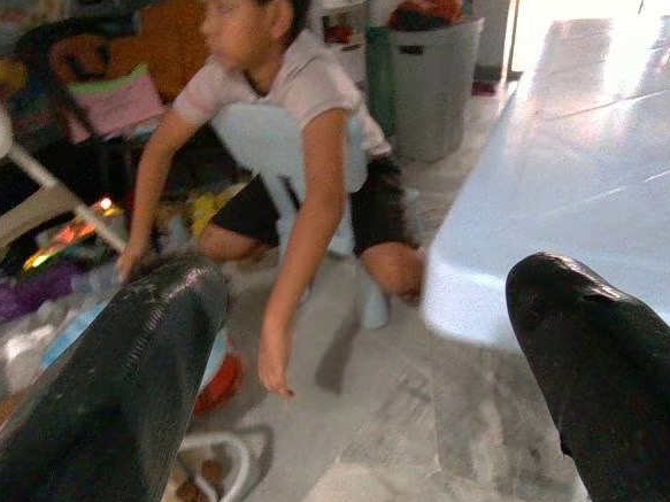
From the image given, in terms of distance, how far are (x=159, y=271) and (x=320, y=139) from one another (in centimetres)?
69.5

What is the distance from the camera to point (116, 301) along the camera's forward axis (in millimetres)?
77

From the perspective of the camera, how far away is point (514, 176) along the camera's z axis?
28.5 cm

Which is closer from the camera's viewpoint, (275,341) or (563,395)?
(563,395)

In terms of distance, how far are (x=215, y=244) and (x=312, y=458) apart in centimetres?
53.4

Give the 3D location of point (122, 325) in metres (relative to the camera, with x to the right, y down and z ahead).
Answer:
(-0.031, 0.011, 0.068)

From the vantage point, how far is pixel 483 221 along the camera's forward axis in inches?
9.51

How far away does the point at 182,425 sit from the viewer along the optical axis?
0.255 ft

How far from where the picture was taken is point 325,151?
74.9 centimetres

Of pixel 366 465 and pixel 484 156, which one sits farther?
pixel 366 465

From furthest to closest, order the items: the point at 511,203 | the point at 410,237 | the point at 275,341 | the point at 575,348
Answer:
the point at 410,237, the point at 275,341, the point at 511,203, the point at 575,348

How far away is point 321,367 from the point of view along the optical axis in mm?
1117

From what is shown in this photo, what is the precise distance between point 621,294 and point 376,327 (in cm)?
114.8

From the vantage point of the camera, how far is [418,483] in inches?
34.77

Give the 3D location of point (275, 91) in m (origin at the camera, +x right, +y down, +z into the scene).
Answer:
(-0.107, -0.285, 0.837)

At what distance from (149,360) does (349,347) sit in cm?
112.2

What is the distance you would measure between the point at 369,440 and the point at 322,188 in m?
0.54

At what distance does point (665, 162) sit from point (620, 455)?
0.949 ft

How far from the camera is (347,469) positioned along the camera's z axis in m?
0.91

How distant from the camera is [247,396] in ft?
3.45

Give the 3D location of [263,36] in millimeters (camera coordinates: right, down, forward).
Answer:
(-116, -351, 765)

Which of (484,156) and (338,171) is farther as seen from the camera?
(338,171)

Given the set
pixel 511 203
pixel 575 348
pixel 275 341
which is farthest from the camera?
pixel 275 341
